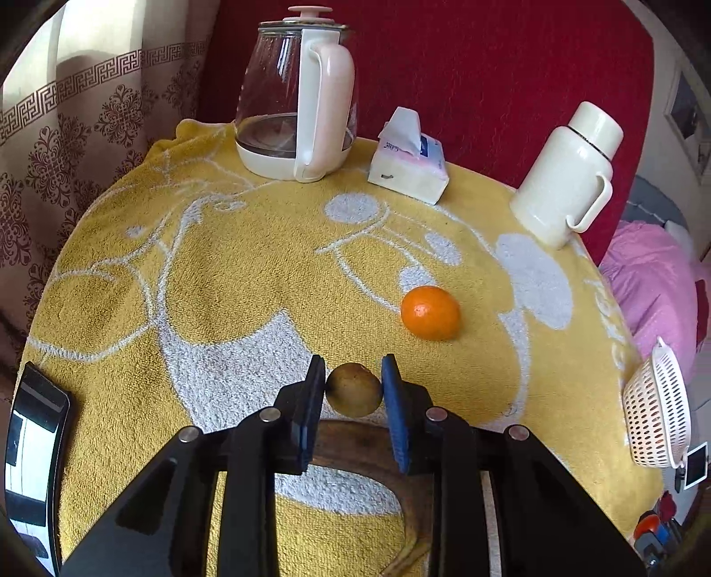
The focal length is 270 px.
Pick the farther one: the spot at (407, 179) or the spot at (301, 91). The spot at (407, 179) is further.
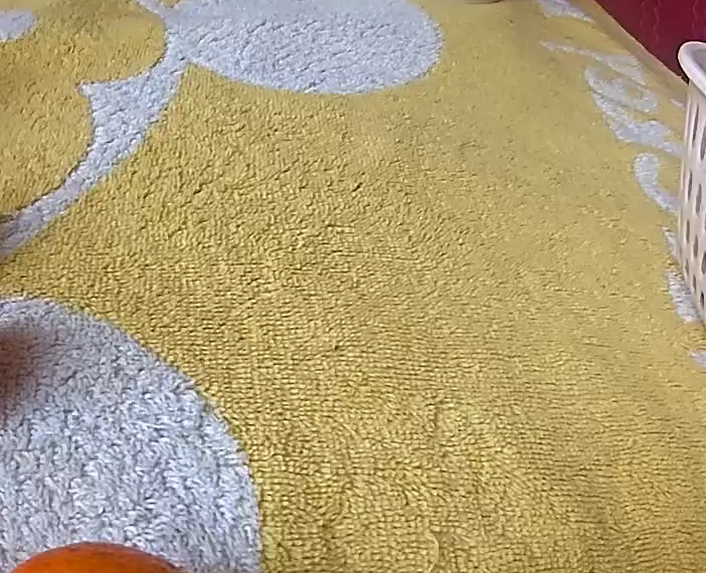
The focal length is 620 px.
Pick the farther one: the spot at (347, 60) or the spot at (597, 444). The spot at (347, 60) is further.
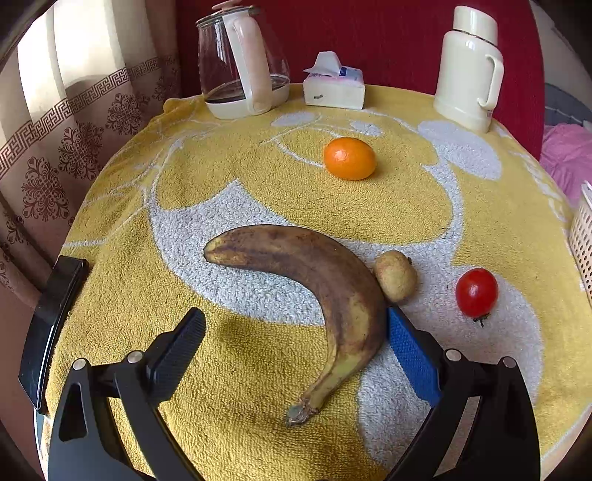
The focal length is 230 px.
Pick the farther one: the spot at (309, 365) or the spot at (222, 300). The spot at (222, 300) is further.
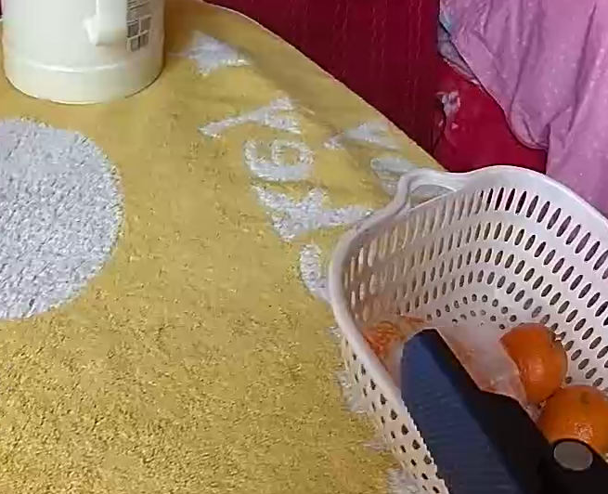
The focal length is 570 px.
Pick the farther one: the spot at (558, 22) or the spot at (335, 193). The spot at (558, 22) is further.
